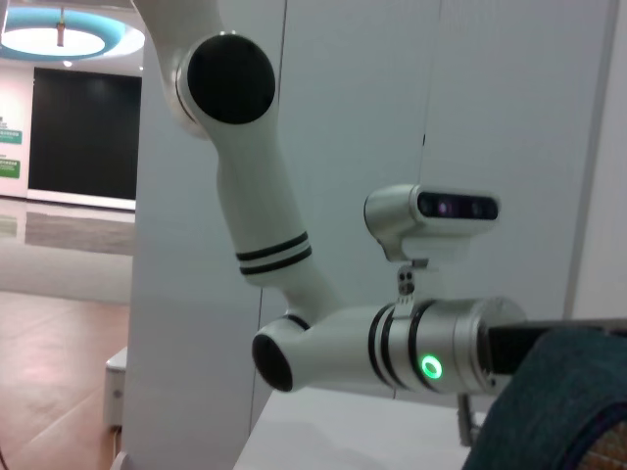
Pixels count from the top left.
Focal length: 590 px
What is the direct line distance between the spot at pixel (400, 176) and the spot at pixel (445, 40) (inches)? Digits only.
11.0
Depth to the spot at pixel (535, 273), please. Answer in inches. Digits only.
48.4
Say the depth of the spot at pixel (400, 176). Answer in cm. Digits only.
123.2
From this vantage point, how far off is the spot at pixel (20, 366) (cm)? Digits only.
235.2
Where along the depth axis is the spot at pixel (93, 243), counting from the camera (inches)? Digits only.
157.5
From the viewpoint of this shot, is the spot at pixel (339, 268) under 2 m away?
Yes
